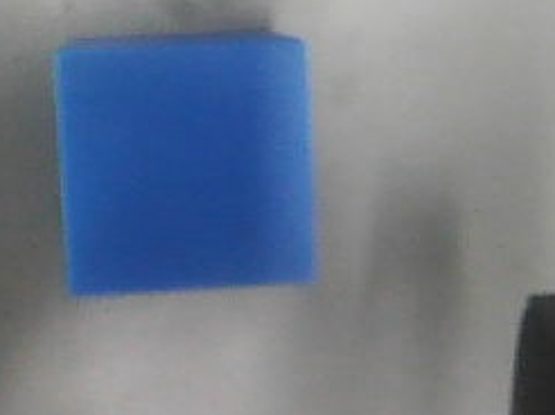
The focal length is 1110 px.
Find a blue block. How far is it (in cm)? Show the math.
Location: (188, 127)
Endpoints: (178, 37), (192, 287)
Size in the image = sqrt((192 - 178)^2 + (287 - 37)^2) = 250 px
Actual size ≈ 3.5 cm
Depth = focal length * actual size / size in the image = 1110 * 3.5 / 250 = 15.5 cm
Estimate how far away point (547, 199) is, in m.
0.20
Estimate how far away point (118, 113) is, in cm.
15.3
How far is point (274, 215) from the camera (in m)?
0.15
